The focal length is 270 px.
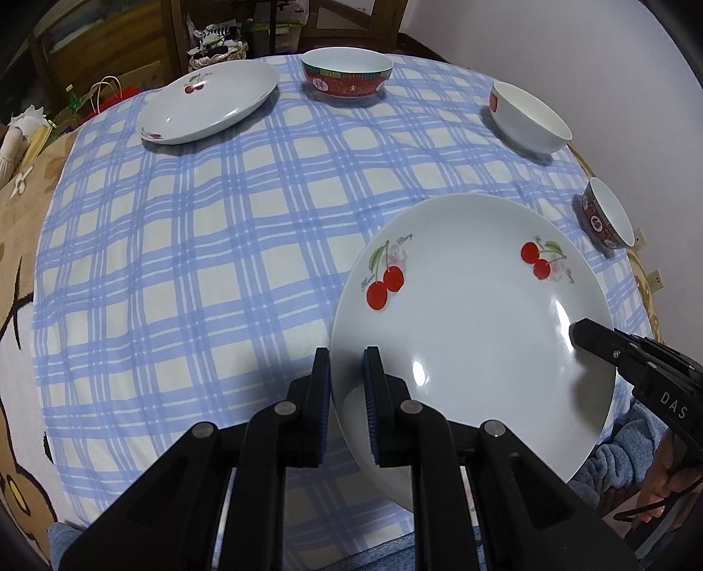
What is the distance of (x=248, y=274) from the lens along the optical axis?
7.20 inches

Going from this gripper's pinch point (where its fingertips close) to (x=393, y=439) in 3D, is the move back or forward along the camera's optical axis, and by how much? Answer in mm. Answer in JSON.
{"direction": "back", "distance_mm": 62}

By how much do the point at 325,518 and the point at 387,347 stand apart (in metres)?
0.134

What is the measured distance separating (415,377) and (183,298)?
0.533ft

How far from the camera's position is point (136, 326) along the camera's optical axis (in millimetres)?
157

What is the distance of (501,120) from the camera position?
27.0 centimetres

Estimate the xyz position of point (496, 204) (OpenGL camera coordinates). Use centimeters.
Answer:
(9.5, 5.3, -14.9)

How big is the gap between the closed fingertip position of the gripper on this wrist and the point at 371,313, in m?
0.025

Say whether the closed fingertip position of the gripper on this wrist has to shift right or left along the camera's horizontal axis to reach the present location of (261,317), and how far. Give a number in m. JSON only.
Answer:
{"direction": "left", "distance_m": 0.058}

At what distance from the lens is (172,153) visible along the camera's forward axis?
21.8 cm

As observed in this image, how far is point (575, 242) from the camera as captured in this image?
235 millimetres

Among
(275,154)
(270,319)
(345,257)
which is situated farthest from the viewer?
(275,154)

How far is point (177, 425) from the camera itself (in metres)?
0.140

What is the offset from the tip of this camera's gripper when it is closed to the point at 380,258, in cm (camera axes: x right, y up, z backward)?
(1.7, 4.9, -0.8)

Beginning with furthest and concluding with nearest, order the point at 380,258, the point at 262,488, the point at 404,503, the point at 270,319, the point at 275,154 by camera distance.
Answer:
the point at 275,154, the point at 270,319, the point at 380,258, the point at 404,503, the point at 262,488

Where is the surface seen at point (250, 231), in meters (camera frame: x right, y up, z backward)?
(-0.074, 0.041, -0.193)

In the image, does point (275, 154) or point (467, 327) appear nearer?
point (467, 327)

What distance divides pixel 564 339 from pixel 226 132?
0.358 m

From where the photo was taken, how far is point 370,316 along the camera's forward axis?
0.135 m

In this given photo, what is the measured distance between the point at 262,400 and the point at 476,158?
31.3cm

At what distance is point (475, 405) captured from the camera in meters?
0.135

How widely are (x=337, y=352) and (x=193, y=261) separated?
0.136m

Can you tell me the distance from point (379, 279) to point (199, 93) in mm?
366

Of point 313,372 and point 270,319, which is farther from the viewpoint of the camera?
point 270,319

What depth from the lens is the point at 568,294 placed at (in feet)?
0.475

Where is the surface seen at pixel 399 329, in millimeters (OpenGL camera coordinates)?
(28, -23, -144)

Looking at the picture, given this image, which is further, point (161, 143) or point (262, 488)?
point (161, 143)
